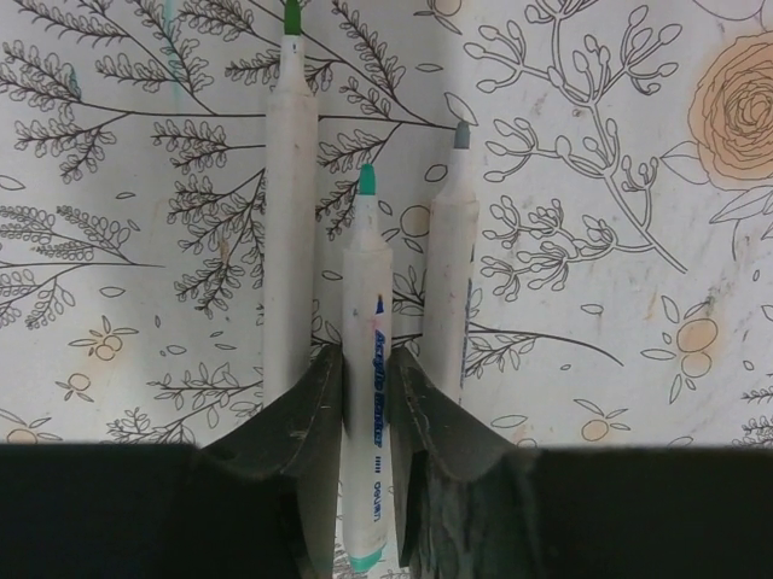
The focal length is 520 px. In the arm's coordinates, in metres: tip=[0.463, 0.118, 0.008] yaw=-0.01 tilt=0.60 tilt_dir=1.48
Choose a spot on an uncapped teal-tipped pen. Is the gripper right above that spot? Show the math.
Uncapped teal-tipped pen: pixel (367, 284)
Spot straight below the gripper: (367, 359)
Offset right in the picture ≈ 0.000 m
Offset up in the picture ≈ 0.025 m
Picture right, in the arm's axes = (cos(yaw), sin(yaw)) = (cos(-0.01), sin(-0.01)) = (1.000, -0.010)
Picture up, in the arm's axes = (-sin(yaw), cos(yaw)) = (0.010, 1.000)
Move = offset right × picture right + offset up × picture up = 0.000 × (1.000, -0.010) + 0.025 × (0.010, 1.000) = (0.000, 0.025) m
Target = tip + move = (0.463, 0.118) + (0.000, 0.025) = (0.463, 0.143) m
Length of the move = √(0.000² + 0.025²) = 0.025 m
Lined up (within 0.02 m)? 0.025 ≥ 0.02, so no
